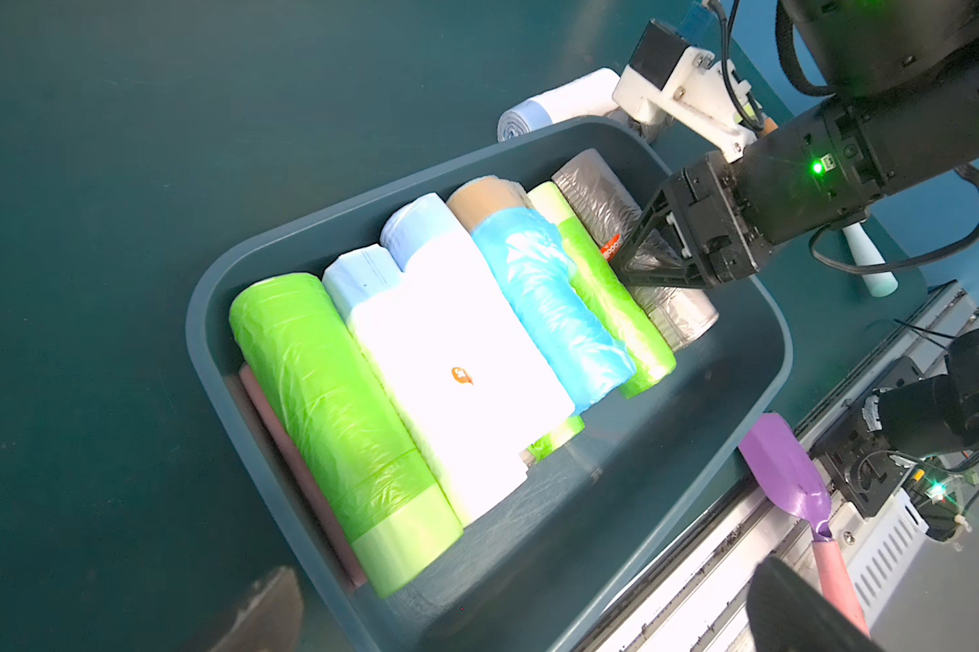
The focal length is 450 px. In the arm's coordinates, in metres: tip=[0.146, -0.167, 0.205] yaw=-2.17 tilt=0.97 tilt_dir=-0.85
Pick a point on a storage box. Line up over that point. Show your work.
Storage box: pixel (200, 329)
Spot straight below the gripper: (430, 565)
Error right in the image: about -0.112 m
Error up in the image: about 0.092 m
Image right, in the arm's axes = (cos(yaw), sin(yaw)) = (cos(-2.17), sin(-2.17)) = (-0.564, -0.826)
Image up, in the arm's axes = (-sin(yaw), cos(yaw)) = (0.826, -0.564)
Move = error right * image right + error up * image up = -0.112 * (-0.564, -0.826) + 0.092 * (0.826, -0.564) = (0.139, 0.041) m
Goal = tip + move = (0.146, -0.167) + (0.139, 0.041) = (0.285, -0.126) m
Length of the move = sqrt(0.139^2 + 0.041^2) = 0.145 m
Lined up already (within 0.02 m)? 0.145 >= 0.02, so no
